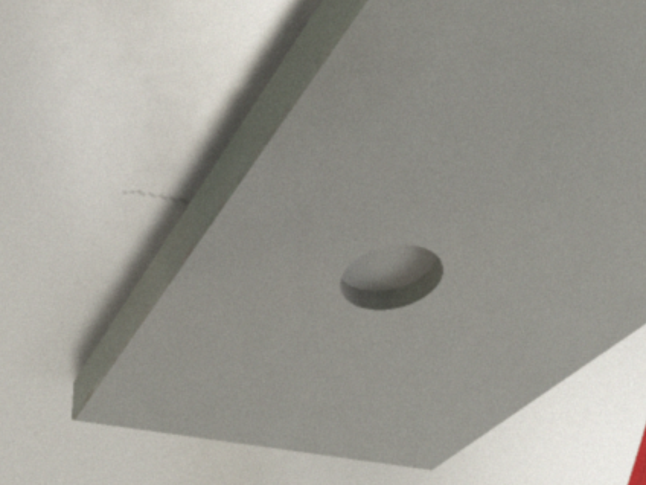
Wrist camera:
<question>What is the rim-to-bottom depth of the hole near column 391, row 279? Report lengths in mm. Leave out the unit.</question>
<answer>4</answer>
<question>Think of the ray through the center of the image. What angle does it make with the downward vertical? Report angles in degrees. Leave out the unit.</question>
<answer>50</answer>
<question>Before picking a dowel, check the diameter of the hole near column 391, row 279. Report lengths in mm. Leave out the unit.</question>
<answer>18</answer>
